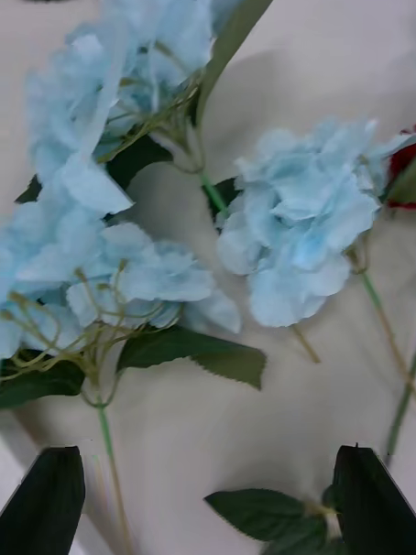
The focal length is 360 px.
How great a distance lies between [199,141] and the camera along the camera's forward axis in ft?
0.93

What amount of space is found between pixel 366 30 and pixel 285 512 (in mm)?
413

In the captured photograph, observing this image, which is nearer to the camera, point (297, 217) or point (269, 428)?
point (297, 217)

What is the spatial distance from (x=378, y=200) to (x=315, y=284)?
0.12 metres

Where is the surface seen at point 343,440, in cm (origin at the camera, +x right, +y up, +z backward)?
(11.1, -13.4, -29.2)

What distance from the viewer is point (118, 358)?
0.863 feet

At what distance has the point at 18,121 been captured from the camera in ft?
0.86

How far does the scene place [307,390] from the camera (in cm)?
28.8

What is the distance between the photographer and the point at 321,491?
286 mm

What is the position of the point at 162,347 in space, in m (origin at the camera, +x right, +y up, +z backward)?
(-0.031, -0.048, -0.246)

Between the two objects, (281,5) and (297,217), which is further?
(281,5)

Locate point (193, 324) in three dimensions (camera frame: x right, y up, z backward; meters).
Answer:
(-0.011, -0.036, -0.275)

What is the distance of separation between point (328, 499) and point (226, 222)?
0.772 ft

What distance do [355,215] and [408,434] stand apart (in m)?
0.21

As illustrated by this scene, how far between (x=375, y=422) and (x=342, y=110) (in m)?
0.27

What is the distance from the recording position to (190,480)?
26.8cm

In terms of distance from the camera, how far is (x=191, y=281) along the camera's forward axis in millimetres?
219

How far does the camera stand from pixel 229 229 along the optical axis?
262 mm

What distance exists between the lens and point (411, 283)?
31.0 cm

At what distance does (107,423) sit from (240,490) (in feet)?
0.38
